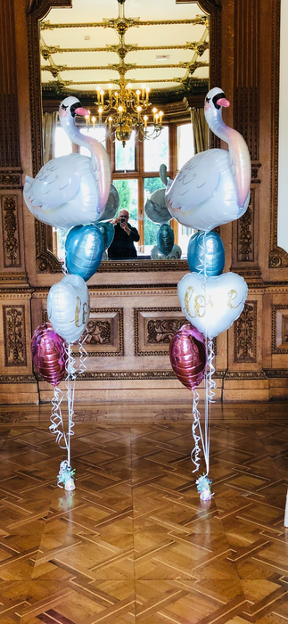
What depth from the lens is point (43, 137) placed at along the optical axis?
484 cm

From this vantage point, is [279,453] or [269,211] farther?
[269,211]

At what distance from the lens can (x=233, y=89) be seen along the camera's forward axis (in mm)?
4832

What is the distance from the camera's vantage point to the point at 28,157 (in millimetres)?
4883

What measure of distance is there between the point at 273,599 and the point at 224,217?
1628mm

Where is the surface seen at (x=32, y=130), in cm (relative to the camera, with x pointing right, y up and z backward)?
(-83, 136, -486)

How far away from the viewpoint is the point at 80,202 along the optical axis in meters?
3.07

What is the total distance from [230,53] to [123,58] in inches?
31.4

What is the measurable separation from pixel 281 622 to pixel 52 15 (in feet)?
14.0

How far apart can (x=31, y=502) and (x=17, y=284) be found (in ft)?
6.88

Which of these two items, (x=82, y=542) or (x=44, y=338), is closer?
(x=82, y=542)

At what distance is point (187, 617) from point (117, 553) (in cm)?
54

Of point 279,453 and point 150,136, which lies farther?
point 150,136

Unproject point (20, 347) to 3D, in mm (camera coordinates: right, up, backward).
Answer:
(-953, -273, -5027)

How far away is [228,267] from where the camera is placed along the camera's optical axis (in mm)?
5004

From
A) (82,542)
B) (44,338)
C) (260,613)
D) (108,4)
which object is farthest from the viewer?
(108,4)

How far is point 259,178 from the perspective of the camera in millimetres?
4926

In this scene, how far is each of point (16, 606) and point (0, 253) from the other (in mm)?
3093

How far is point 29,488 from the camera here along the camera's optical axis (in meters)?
3.42

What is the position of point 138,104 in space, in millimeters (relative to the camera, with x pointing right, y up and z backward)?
(-39, 1528, -4785)

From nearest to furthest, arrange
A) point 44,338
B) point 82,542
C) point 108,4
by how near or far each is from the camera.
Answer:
point 82,542
point 44,338
point 108,4

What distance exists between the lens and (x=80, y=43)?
184 inches

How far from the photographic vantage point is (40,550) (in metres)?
2.78
